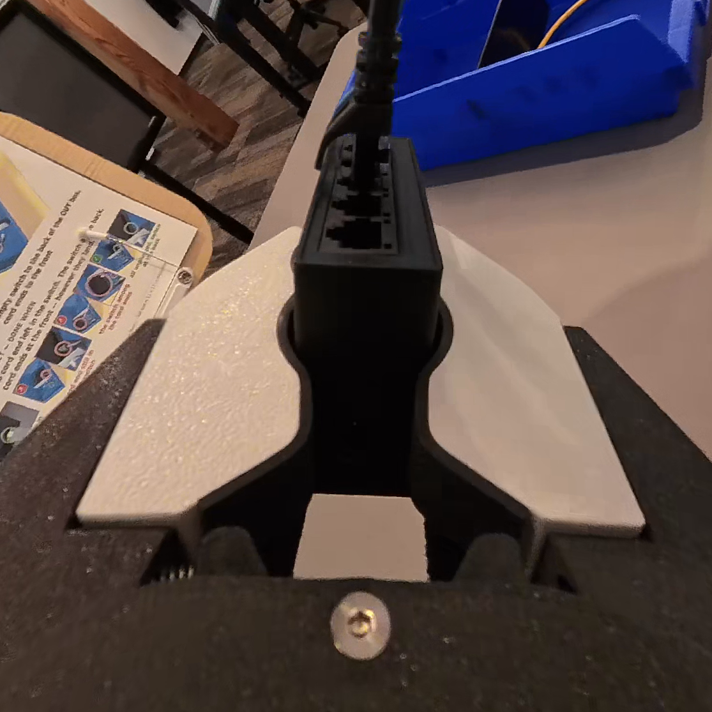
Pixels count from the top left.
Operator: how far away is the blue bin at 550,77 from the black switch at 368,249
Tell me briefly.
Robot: 33.7 centimeters or so.
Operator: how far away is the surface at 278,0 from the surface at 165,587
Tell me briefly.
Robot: 440.0 centimeters or so.
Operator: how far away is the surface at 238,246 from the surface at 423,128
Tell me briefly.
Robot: 206.7 centimeters or so.
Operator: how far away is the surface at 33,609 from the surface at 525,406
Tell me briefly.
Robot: 6.5 centimeters or so.
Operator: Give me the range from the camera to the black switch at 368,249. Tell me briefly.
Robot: Around 8.3 centimeters.
